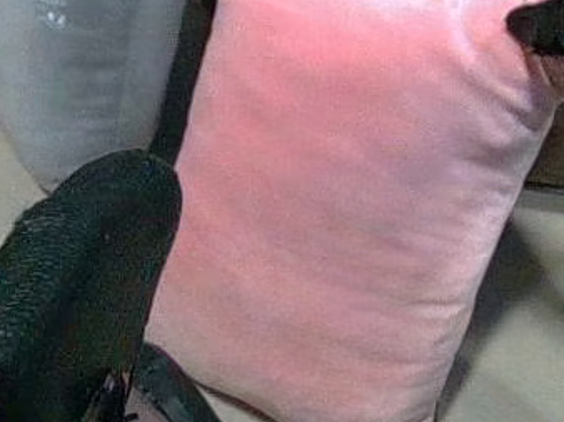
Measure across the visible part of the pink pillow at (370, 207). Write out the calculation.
Actual span ≈ 23.7 cm
Edges: (184, 144), (494, 249)
Span in pixels = √((494 − 184)² + (249 − 144)²) = 327 px
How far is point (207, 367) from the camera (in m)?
0.541
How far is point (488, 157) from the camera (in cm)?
42.0
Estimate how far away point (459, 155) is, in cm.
41.8
